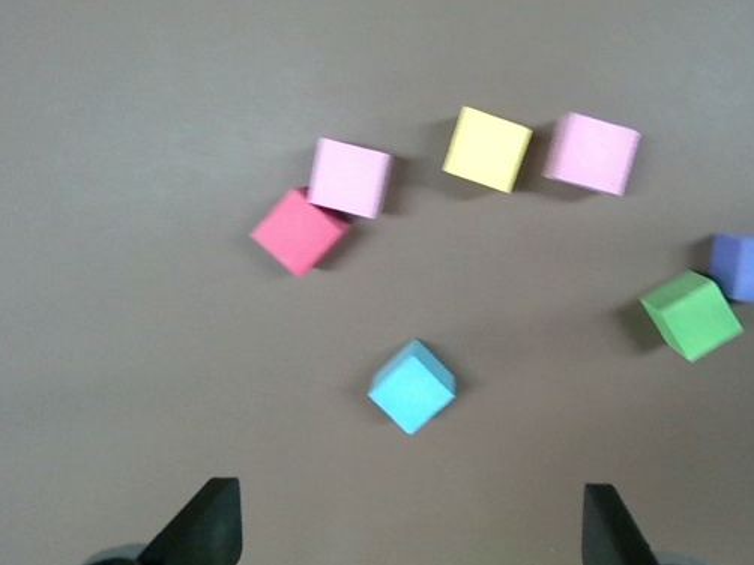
which way does the purple block at x=349, y=175 need to move to get to the pink block at x=592, y=151? left or right? Right.
Up or down: which image direction moves the gripper away from the pink block at x=592, y=151? Down.
In the wrist camera image, does the purple block at x=349, y=175 need to be moved right or left to be at the yellow block at x=485, y=152? Right.
If the gripper has to get closer to the yellow block at x=485, y=152, which way should it move vertically in the image, down or up? Up.
